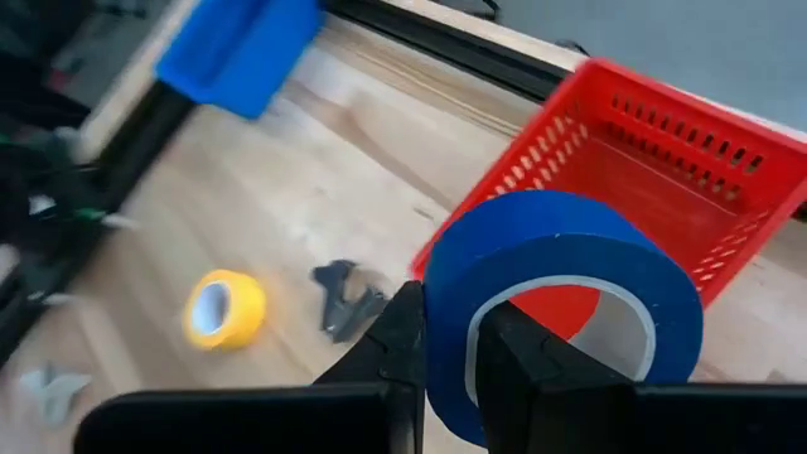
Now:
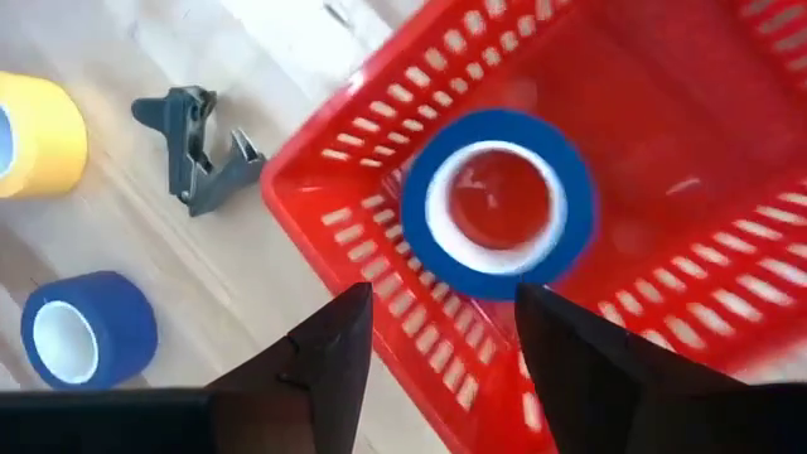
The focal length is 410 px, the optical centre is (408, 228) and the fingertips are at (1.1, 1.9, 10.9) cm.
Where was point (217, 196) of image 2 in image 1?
[354, 324]
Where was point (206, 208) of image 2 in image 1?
[345, 335]
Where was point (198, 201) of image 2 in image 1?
[340, 329]
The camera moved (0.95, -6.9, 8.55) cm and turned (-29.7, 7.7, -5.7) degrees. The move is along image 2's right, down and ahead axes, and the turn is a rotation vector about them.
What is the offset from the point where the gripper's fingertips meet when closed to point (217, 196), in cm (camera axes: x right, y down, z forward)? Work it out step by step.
Match in image 1: (354, 324)
Lens distortion: small
Corrected for the turn = (354, 324) rotated by (29.7, -7.7, 5.7) degrees = (295, 97)
Parallax in y = 97 − 196 = -99 px
Pixels from centre = 97 − 228 = -131 px
Depth = (focal length × move down − pixels from centre × move ahead) / parallax = (410 × (-6.9) − (-131) × 8.55) / (-99) = (-2829 − (-1120.05)) / (-99) = -1708.95 / (-99) = 17.3 cm
Right of the camera = (x − centre x) × depth / focal length = (217 − 408) × 17.3 / 410 = -8.1 cm
Down from the camera = (y − centre y) × depth / focal length = (196 − 228) × 17.3 / 410 = -1.4 cm
From the fingertips = (right, down, depth) − fingertips = (-8.1, -1.4, 17.3) − (1.1, 1.9, 10.9) = (-9.2, -3.3, 6.4) cm
Between the fingers? no
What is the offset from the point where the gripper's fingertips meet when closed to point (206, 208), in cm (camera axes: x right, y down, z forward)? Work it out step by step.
Match in image 1: (345, 335)
Lens distortion: small
Corrected for the turn = (345, 335) rotated by (29.7, -7.7, 5.7) degrees = (286, 107)
Parallax in y = 107 − 208 = -101 px
Pixels from centre = 107 − 228 = -121 px
Depth = (focal length × move down − pixels from centre × move ahead) / parallax = (410 × (-6.9) − (-121) × 8.55) / (-101) = (-2829 − (-1034.55)) / (-101) = -1794.45 / (-101) = 17.8 cm
Right of the camera = (x − centre x) × depth / focal length = (206 − 408) × 17.8 / 410 = -8.8 cm
Down from the camera = (y − centre y) × depth / focal length = (208 − 228) × 17.8 / 410 = -0.9 cm
From the fingertips = (right, down, depth) − fingertips = (-8.8, -0.9, 17.8) − (1.1, 1.9, 10.9) = (-9.9, -2.8, 6.9) cm
Between the fingers? no
